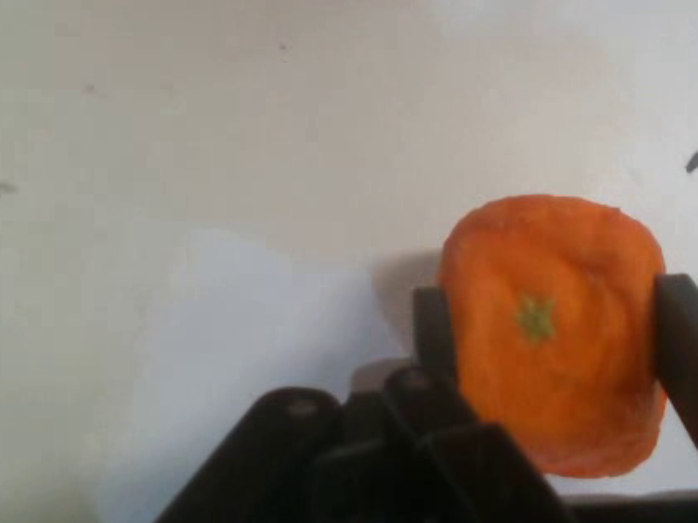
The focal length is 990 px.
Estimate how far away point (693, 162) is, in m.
0.278
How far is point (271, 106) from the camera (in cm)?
27.1
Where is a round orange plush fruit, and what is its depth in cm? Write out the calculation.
Location: (553, 335)
Opposite edges: (549, 195), (552, 473)
Apparent size = √((552 - 549)² + (473 - 195)²) = 278 px
Physical size ≈ 5.3 cm
Distance from the camera = focal length × physical size / apparent size = 990 × 5.3 / 278 = 18.9 cm
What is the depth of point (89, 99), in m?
0.267
